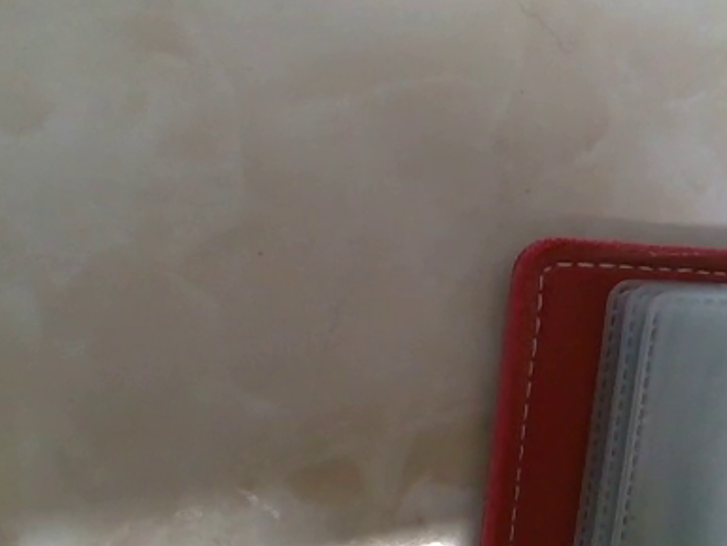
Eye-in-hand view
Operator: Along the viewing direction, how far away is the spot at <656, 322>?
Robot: It's 9.4cm away.
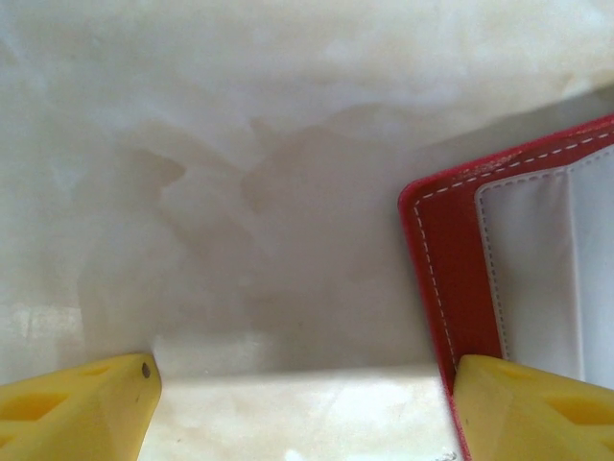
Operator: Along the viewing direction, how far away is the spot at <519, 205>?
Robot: It's 8.1cm away.
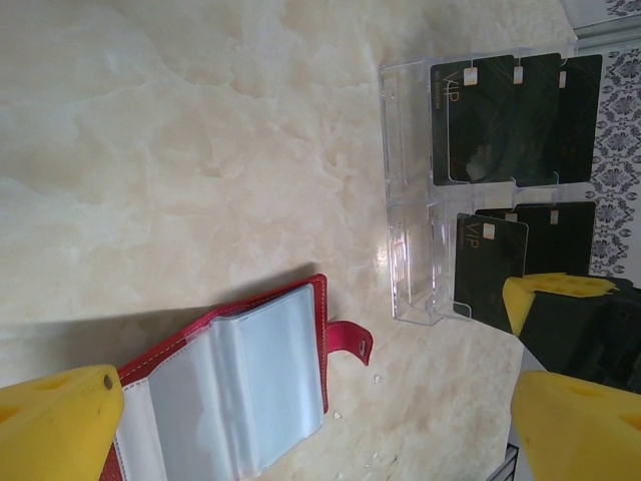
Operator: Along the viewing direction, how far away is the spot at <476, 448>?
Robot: It's 53.2cm away.
